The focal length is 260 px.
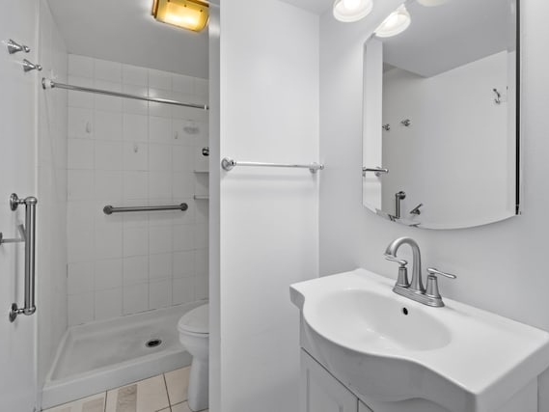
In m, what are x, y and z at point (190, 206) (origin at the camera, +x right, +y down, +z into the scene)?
(-0.78, 0.01, 2.47)

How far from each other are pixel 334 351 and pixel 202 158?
214 cm

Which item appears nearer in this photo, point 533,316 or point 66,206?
point 533,316

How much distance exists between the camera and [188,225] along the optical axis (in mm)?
2470

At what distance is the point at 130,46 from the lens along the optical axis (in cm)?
194

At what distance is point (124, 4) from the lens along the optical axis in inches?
58.8

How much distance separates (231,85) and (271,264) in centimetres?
83

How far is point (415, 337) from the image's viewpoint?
0.78 metres

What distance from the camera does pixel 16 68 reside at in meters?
1.04

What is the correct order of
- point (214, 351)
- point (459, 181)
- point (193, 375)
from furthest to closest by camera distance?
point (193, 375) > point (214, 351) > point (459, 181)

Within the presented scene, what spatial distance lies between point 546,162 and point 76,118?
2.66 meters

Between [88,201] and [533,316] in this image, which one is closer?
[533,316]

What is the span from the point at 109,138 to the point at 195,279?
1.42 metres

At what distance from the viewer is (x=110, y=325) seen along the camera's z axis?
7.06 ft

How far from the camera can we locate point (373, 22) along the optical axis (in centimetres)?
107

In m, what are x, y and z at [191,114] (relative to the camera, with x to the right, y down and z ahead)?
(-0.76, -0.84, 2.43)

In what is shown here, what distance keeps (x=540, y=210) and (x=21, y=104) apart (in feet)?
6.01

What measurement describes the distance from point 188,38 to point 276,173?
131 centimetres

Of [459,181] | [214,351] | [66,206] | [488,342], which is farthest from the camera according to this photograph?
[66,206]

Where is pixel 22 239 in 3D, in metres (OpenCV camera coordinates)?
(-0.90, 0.12, 0.96)

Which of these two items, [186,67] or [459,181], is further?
[186,67]

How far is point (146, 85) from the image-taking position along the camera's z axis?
228 centimetres

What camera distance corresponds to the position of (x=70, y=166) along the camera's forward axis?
2039mm
